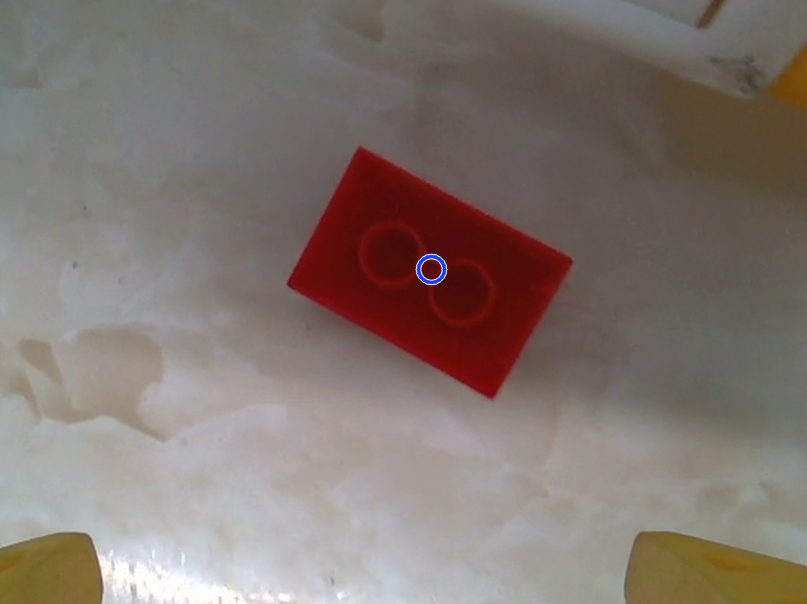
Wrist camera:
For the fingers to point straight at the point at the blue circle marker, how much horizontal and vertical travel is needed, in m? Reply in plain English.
For a straight-on approach to the point at the blue circle marker, shift the end effector 0.01 meters right and 0.03 meters up.
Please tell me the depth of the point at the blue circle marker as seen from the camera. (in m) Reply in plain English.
The depth of the point at the blue circle marker is 0.12 meters.
